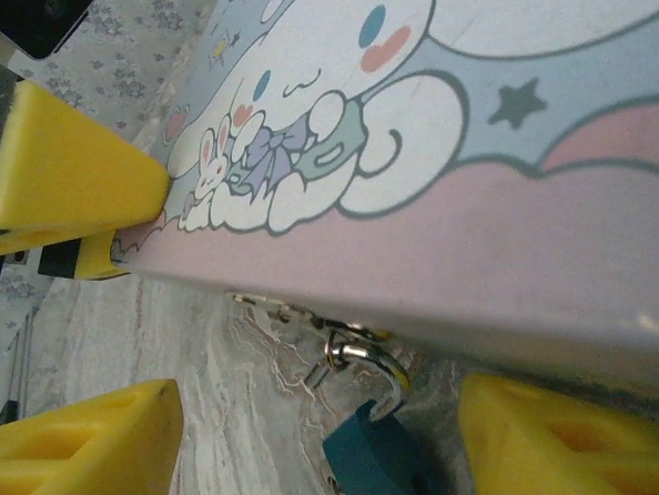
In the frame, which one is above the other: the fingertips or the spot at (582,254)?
the spot at (582,254)
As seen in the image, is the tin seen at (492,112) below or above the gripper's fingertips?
above
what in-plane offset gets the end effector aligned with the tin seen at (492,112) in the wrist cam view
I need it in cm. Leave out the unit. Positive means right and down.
(+1.7, -6.4)
